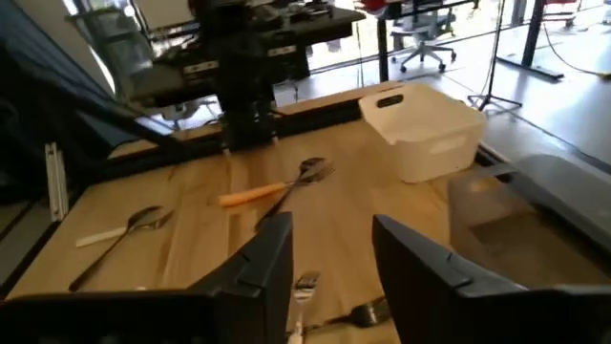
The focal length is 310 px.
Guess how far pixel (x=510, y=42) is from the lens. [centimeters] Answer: 325.3 cm
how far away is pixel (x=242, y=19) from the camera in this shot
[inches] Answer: 18.6 in
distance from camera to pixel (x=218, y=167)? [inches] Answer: 24.8 in
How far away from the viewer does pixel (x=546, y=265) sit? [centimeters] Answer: 33.1 cm
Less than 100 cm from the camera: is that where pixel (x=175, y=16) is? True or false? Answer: False
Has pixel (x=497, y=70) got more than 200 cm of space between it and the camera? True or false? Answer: True
